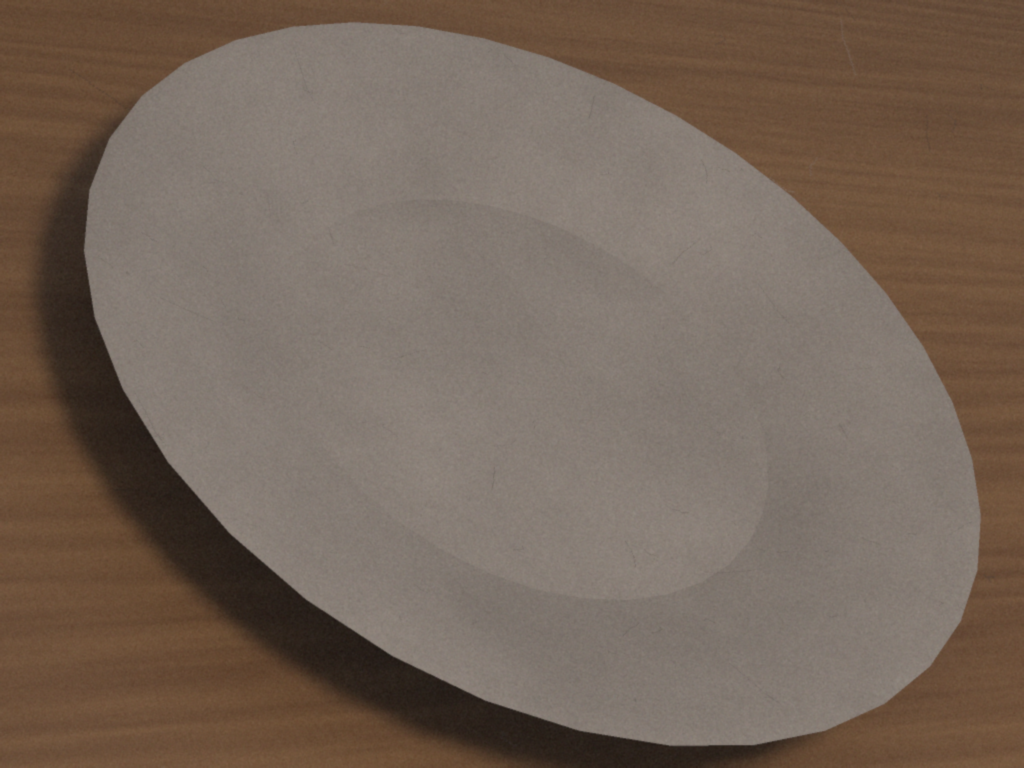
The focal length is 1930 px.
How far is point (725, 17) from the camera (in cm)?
52.0
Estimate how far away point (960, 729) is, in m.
0.366
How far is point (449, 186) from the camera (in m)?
0.410
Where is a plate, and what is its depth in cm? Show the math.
Location: (532, 384)
Opposite edges: (125, 118), (940, 650)
Span in the image = √((940 - 125)² + (650 - 118)²) = 973 px
Real span ≈ 18.0 cm
Distance = focal length · real span / span in the image = 1930 · 18.0 / 973 = 35.7 cm
